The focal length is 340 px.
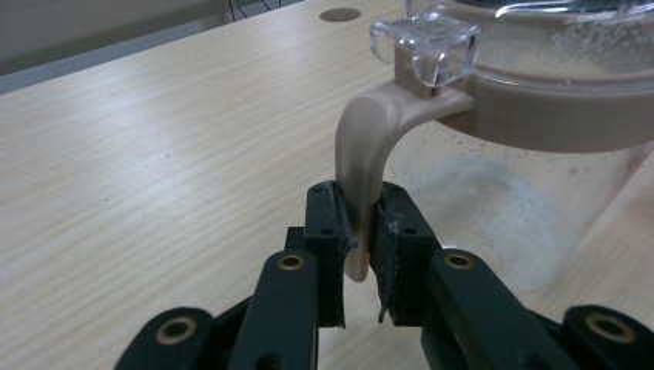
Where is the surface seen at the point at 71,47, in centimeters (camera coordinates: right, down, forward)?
(-91.7, -49.7, 119.2)

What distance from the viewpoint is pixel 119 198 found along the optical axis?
0.192 metres

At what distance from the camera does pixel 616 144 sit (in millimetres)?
76

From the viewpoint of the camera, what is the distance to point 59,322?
0.141m

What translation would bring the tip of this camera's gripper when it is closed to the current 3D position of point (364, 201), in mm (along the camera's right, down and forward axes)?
(1, -3, -22)

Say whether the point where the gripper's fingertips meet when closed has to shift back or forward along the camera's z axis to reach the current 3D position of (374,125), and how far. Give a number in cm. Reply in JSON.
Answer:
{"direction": "back", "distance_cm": 3.2}

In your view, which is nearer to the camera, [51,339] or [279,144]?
[51,339]

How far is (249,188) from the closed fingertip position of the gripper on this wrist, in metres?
0.094

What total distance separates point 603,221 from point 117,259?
235mm

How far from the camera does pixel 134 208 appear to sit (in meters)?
0.185

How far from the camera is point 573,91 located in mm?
70

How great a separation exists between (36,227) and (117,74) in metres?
0.188

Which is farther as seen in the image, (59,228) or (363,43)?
(363,43)

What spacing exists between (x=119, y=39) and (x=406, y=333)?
5.041 ft

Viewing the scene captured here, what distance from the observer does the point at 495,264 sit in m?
0.132

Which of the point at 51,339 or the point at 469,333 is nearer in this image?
the point at 469,333

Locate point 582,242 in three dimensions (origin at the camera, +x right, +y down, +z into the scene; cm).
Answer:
(11.6, 2.6, 15.1)

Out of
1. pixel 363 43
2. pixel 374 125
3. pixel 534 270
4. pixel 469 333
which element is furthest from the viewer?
pixel 363 43

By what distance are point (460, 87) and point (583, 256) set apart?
0.386 ft

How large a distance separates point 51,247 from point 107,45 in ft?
4.595

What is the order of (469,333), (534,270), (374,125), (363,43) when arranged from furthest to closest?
(363,43) > (534,270) > (374,125) > (469,333)

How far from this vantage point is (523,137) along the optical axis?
0.079 metres

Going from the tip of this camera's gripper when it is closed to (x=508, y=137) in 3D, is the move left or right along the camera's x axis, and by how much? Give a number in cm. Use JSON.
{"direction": "right", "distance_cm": 3.4}

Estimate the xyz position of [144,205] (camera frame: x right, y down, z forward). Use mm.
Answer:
(-102, 12, 187)

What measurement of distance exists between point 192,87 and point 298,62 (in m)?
0.096

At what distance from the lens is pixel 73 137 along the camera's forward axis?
0.239 meters

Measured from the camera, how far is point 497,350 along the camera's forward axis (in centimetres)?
4.9
